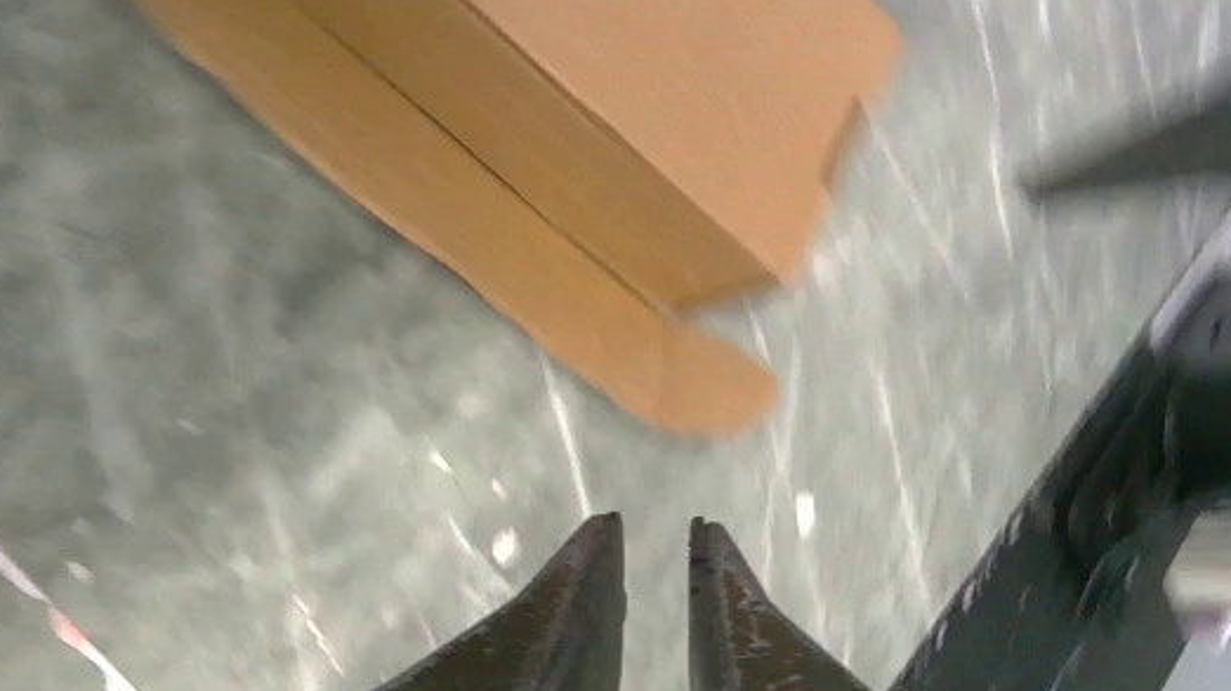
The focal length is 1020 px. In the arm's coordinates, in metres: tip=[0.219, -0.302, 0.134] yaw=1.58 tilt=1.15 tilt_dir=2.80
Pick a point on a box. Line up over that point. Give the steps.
Box: at (557, 41)
Spot straight below the gripper: (364, 544)
Offset right in the image ≈ 0.015 m
Offset up in the image ≈ 0.110 m
Image right, in the arm's axes = (cos(yaw), sin(yaw)) = (cos(1.58), sin(1.58)) = (-0.009, 1.000)
Image up, in the arm's axes = (-sin(yaw), cos(yaw)) = (-1.000, -0.009)
Move = offset right · image right + offset up · image up = 0.015 · (-0.009, 1.000) + 0.110 · (-1.000, -0.009) = (-0.110, 0.014) m
New position = tip + move = (0.219, -0.302) + (-0.110, 0.014) = (0.109, -0.288) m
Length of the move = √((-0.110)² + 0.014²) = 0.111 m
Lined up before the move (within 0.02 m)? 0.111 ≥ 0.02, so no
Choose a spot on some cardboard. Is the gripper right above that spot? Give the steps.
Cardboard: at (668, 371)
Spot straight below the gripper: (364, 544)
Offset right in the image ≈ 0.082 m
Offset up in the image ≈ 0.051 m
Image right, in the arm's axes = (cos(yaw), sin(yaw)) = (cos(1.58), sin(1.58)) = (-0.009, 1.000)
Image up, in the arm's axes = (-sin(yaw), cos(yaw)) = (-1.000, -0.009)
Move = offset right · image right + offset up · image up = 0.082 · (-0.009, 1.000) + 0.051 · (-1.000, -0.009) = (-0.052, 0.082) m
New position = tip + move = (0.219, -0.302) + (-0.052, 0.082) = (0.167, -0.220) m
Length of the move = √((-0.052)² + 0.082²) = 0.097 m
Lined up (within 0.02 m)? 0.097 ≥ 0.02, so no
